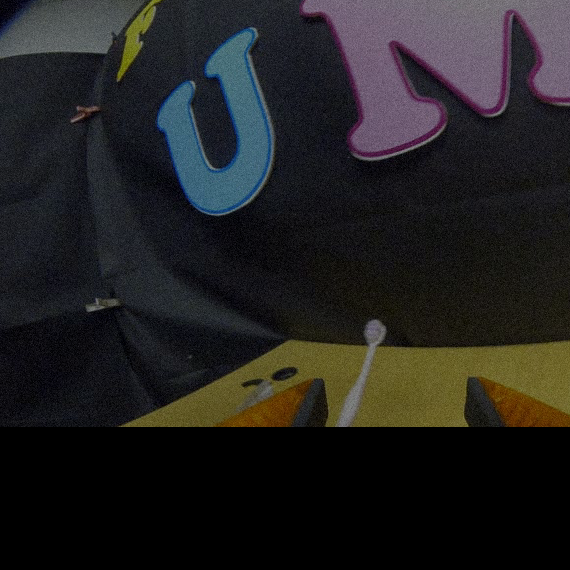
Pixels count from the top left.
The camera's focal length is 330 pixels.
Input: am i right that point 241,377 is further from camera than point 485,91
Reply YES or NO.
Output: YES
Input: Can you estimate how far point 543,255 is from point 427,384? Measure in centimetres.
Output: 22.5 cm
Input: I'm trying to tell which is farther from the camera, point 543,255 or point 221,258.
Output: point 221,258
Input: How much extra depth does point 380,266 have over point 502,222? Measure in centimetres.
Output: 12.3 cm
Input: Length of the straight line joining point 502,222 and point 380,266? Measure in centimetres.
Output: 17.4 cm
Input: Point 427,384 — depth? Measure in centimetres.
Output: 30.4 cm
